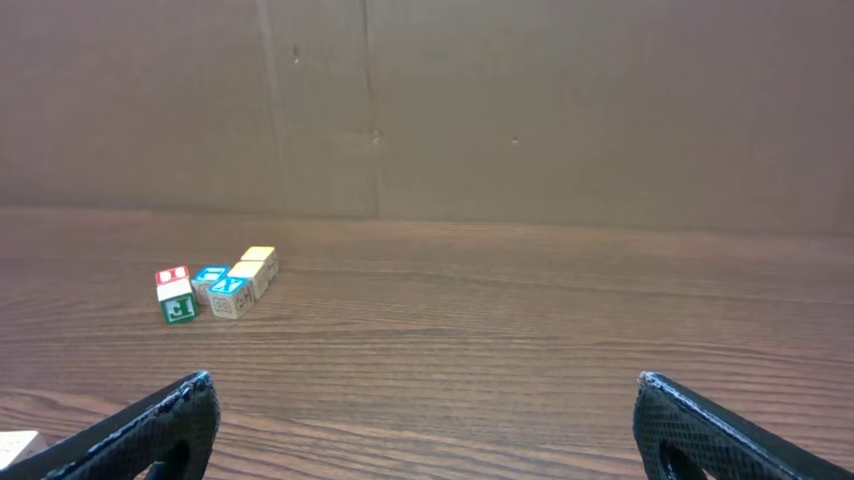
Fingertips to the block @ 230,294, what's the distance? 0.376 m in a straight line.
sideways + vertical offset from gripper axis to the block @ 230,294 The gripper should go 0.190 m left and 0.153 m down.
